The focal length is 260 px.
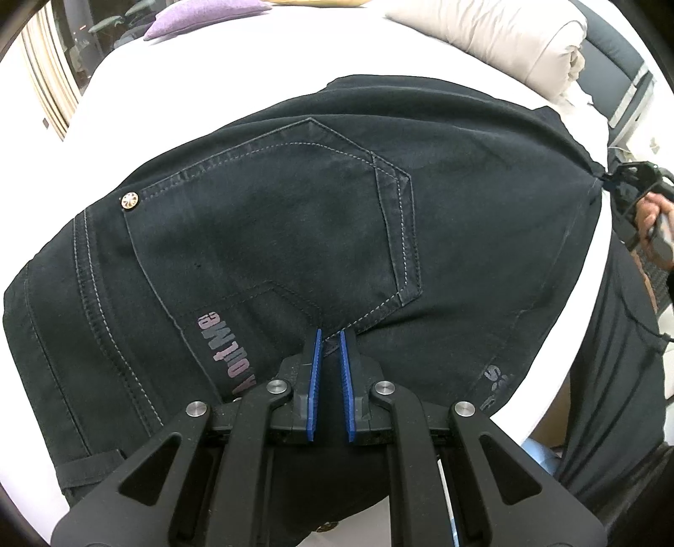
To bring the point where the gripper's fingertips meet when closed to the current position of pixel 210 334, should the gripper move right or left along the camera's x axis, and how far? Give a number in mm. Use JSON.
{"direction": "left", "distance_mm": 55}

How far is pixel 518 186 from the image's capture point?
0.503ft

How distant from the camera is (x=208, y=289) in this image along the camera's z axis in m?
0.11

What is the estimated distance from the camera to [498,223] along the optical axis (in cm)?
15.0

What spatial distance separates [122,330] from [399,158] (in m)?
0.18

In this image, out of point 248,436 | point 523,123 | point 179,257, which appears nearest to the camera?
point 248,436

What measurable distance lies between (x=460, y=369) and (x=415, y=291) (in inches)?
2.05

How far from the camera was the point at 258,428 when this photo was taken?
59 millimetres

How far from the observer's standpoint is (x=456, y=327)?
14.0cm

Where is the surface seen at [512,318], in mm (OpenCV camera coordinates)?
(118, 27, 142)

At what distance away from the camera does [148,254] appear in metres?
0.10

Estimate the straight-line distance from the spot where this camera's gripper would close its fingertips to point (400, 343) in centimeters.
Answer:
3.7

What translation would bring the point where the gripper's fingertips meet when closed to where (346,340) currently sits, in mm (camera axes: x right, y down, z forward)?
(6, -8, -19)

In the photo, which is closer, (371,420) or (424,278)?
(371,420)

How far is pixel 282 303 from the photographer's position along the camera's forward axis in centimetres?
12.5

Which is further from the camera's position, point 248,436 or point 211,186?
point 211,186

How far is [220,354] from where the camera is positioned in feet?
0.36

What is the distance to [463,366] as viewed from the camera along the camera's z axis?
0.13m

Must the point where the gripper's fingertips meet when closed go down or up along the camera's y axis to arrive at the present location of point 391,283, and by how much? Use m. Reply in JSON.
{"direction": "up", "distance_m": 0.032}

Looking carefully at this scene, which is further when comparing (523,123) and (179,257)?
(523,123)

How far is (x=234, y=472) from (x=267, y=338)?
0.08 m

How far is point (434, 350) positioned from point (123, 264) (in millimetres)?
170

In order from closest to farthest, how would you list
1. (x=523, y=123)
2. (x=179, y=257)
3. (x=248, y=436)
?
1. (x=248, y=436)
2. (x=179, y=257)
3. (x=523, y=123)

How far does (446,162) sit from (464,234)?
49 millimetres

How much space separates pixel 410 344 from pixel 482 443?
8.1 centimetres

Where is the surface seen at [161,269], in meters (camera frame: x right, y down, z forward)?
(-0.081, -0.004, 0.106)

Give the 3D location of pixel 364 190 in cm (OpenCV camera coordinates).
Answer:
(1.8, -4.9, 14.2)
